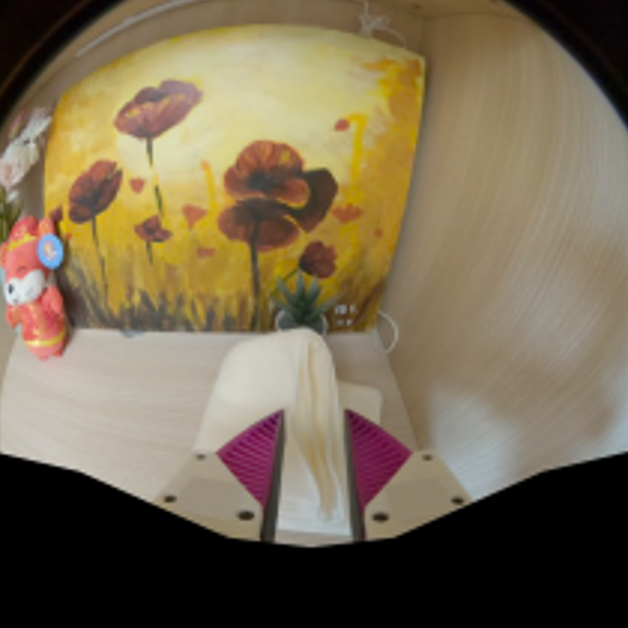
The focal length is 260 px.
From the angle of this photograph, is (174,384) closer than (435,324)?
No

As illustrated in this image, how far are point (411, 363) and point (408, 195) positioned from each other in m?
0.20

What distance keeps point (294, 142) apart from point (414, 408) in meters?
0.32

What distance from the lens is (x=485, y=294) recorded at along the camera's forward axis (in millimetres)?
179

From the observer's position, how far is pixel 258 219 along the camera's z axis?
25.8 cm

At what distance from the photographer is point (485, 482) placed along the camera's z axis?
150 mm

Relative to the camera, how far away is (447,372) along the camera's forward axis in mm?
229

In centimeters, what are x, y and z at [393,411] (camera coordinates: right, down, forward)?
(9.8, 12.0, 29.8)

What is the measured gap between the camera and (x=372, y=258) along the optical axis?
0.31m

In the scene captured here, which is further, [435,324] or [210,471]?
[435,324]

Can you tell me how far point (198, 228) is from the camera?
0.826 feet

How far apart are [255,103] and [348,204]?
148 millimetres

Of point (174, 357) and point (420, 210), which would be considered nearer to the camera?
point (420, 210)

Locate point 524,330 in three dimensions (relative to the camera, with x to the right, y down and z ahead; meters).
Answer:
(0.149, 0.012, 0.139)

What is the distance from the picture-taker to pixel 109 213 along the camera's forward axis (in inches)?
8.41

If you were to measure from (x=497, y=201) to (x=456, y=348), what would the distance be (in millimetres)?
137

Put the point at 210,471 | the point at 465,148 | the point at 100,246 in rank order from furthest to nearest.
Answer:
the point at 100,246 → the point at 465,148 → the point at 210,471

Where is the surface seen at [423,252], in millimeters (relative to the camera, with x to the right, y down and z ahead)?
(120, -67, 265)

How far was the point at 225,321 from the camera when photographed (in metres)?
0.33

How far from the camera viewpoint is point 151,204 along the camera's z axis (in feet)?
0.73

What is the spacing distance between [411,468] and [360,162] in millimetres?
264

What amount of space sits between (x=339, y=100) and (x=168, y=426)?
1.273 feet

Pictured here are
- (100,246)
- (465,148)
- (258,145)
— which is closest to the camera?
(465,148)
